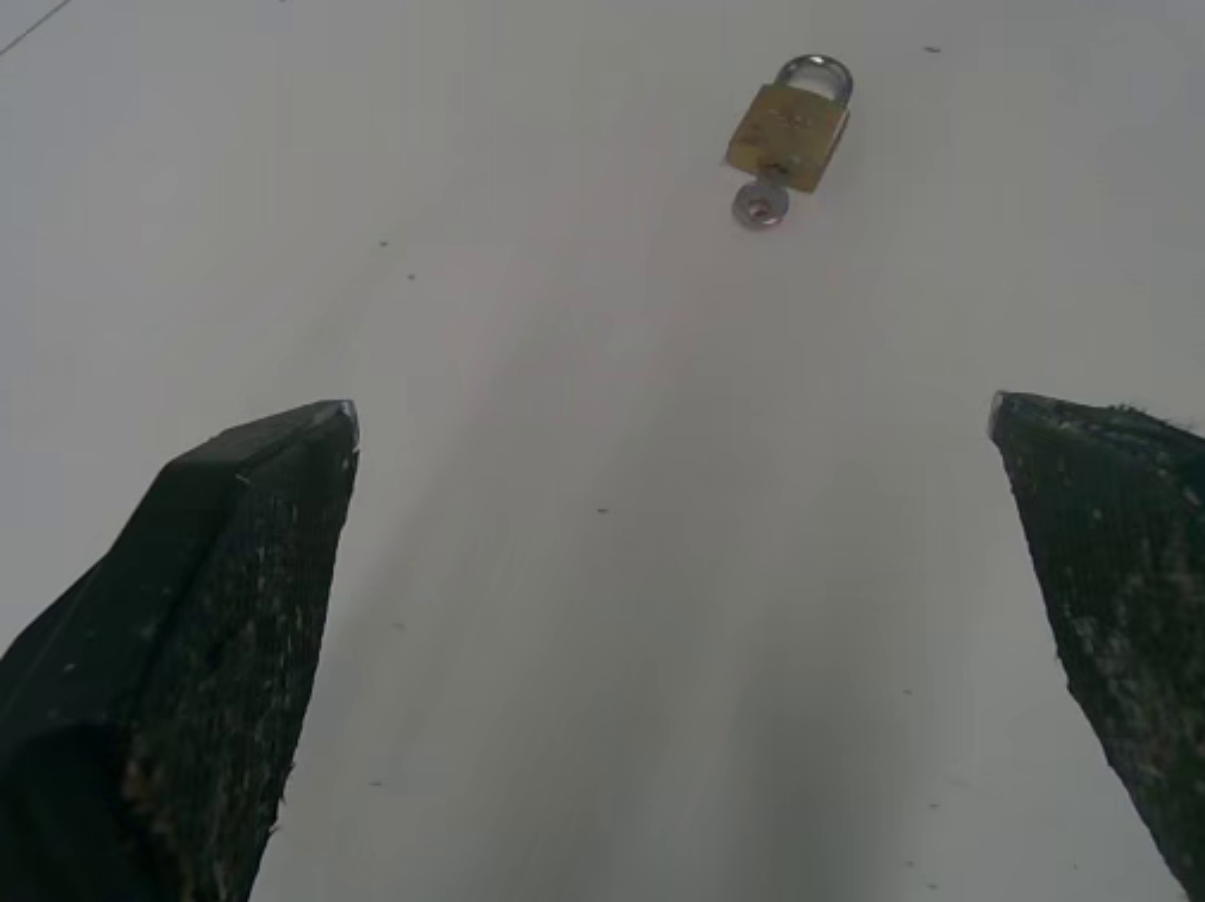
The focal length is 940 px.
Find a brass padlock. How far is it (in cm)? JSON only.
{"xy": [791, 129], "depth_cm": 23.2}
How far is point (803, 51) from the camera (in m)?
0.257
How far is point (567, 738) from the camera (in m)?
0.162
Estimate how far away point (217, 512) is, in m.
0.069
